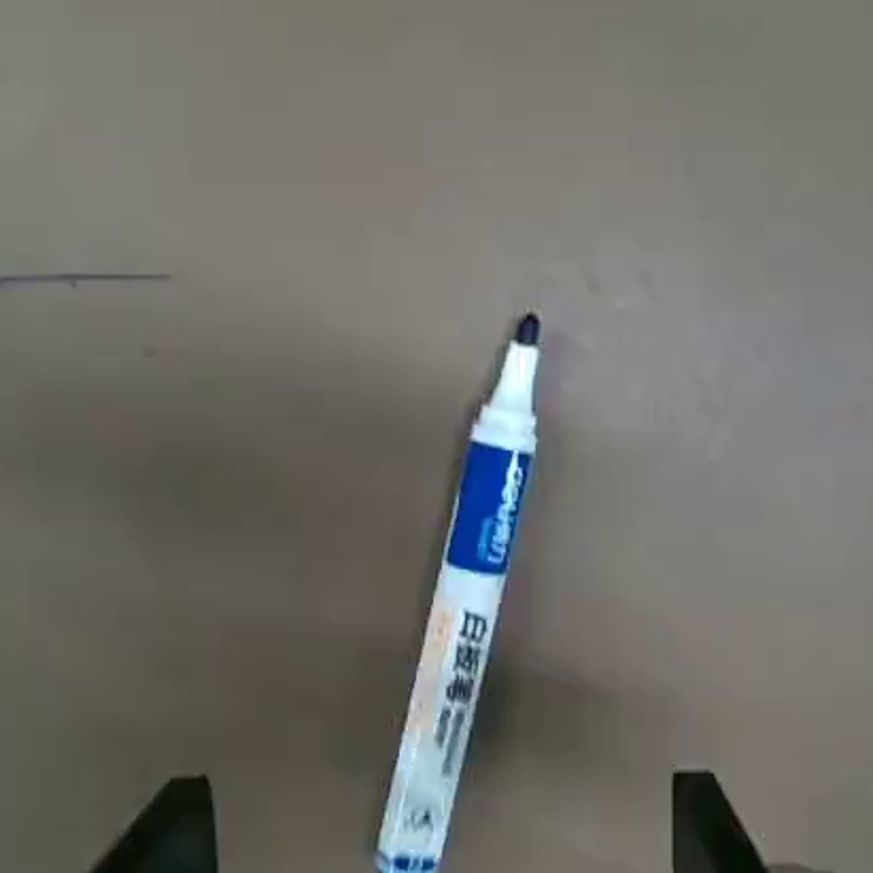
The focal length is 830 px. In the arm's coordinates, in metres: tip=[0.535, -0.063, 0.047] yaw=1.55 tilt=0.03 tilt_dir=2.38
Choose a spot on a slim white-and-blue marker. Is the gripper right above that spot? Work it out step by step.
Slim white-and-blue marker: pixel (457, 621)
Where the gripper would land: (455, 723)
Gap right in the image ~ 0.001 m
Gap up in the image ~ 0.024 m
Image right, in the arm's axes = (cos(yaw), sin(yaw)) = (cos(1.55), sin(1.55)) = (0.021, 1.000)
Image up, in the arm's axes = (-sin(yaw), cos(yaw)) = (-1.000, 0.021)
Move = gap right * image right + gap up * image up = 0.001 * (0.021, 1.000) + 0.024 * (-1.000, 0.021) = (-0.024, 0.002) m
Goal = tip + move = (0.535, -0.063) + (-0.024, 0.002) = (0.511, -0.061) m
Length of the move = sqrt((-0.024)**2 + 0.002**2) = 0.024 m
Lined up (within 0.02 m)? 0.024 >= 0.02, so no
